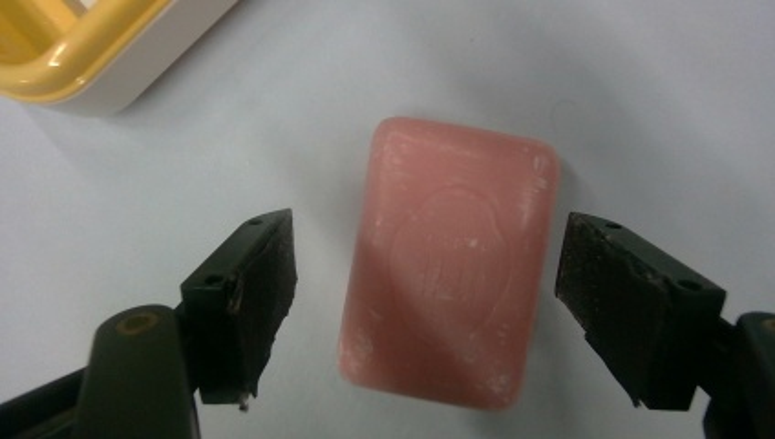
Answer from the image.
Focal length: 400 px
How broad is the pink soap bar @ <461, 185>? Reply in plain English.
5.0 centimeters or so.
Estimate depth: the pink soap bar @ <461, 185>. Reply in plain English.
The camera is 10.6 centimeters from the pink soap bar @ <461, 185>.
How long is the pink soap bar @ <461, 185> in reality? Reply in plain English.
About 7.5 centimeters, I think.
